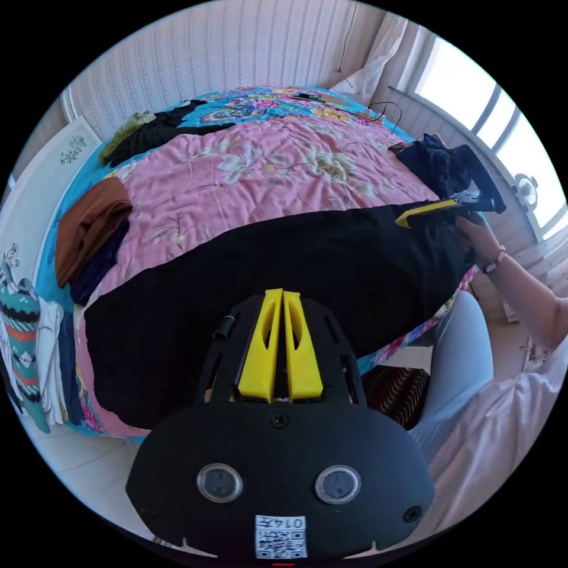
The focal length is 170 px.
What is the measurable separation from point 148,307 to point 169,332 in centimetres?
5.4

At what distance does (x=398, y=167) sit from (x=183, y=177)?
74.0cm

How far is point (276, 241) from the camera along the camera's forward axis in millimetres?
254

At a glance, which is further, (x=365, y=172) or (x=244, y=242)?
(x=365, y=172)

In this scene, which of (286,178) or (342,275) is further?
(286,178)

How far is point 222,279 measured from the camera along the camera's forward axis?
224 millimetres

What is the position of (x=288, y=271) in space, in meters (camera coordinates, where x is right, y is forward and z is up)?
(0.003, 0.237, 0.027)

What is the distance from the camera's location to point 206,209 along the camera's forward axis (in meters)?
0.301

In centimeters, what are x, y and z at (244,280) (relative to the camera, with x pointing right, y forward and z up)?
(-5.8, 22.6, 1.3)

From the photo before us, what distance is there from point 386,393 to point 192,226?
2.016 ft

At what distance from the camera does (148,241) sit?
0.880 ft

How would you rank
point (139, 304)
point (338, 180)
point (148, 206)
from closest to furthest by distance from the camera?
point (139, 304), point (148, 206), point (338, 180)

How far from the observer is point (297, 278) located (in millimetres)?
235

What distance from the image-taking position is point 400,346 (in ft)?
1.057

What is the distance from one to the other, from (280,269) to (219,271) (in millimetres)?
88

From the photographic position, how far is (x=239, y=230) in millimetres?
257

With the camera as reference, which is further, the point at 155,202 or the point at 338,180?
the point at 338,180

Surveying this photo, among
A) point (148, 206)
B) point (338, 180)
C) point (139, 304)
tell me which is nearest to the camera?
point (139, 304)

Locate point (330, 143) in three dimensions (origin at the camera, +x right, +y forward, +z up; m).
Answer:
(0.153, 0.431, 0.510)

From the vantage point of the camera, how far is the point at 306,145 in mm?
411

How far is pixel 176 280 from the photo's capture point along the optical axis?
0.705ft

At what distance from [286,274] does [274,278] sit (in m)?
0.017

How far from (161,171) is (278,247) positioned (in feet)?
1.458
